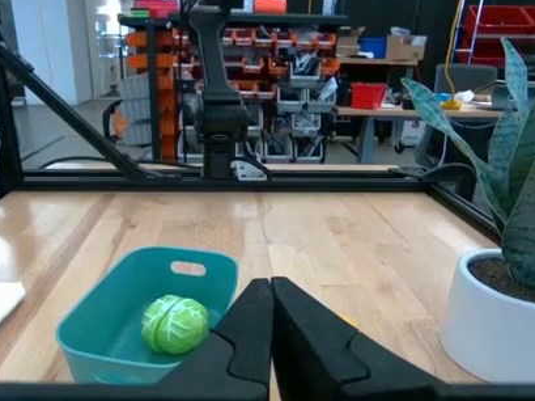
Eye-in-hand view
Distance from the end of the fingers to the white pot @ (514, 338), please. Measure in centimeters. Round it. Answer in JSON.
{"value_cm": 28}

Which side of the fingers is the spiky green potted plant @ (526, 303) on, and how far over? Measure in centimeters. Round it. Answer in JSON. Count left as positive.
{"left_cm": -19}

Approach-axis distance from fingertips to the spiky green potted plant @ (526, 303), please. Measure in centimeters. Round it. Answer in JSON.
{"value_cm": 16}

